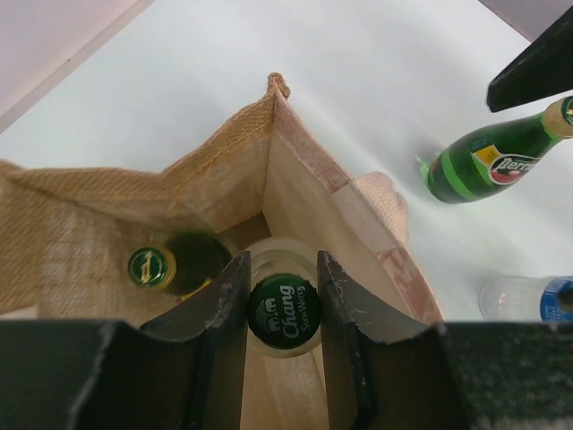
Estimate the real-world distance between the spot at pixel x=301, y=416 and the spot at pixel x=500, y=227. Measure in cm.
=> 31.7
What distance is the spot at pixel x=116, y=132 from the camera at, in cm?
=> 42.4
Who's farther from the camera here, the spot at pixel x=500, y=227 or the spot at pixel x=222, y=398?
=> spot at pixel x=500, y=227
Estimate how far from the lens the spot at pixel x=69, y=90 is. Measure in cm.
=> 43.1
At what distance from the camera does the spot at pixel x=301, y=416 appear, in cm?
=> 37.6
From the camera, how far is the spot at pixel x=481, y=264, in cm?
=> 40.9
